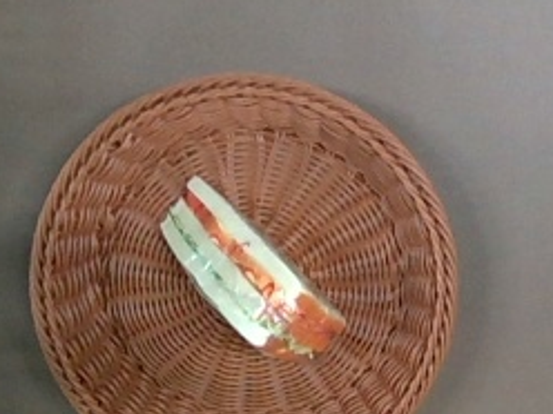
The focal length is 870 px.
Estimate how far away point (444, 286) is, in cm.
59.6
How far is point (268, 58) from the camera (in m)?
0.623
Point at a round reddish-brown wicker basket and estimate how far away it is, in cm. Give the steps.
Position in the image: (114, 357)
Edge pixels: (30, 283), (458, 283)
Size in pixels = 458 − 30 = 428 px
Actual size ≈ 29.1 cm
Distance = focal length × actual size ÷ size in pixels = 870 × 29.1 ÷ 428 = 59.2 cm
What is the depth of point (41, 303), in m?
0.586
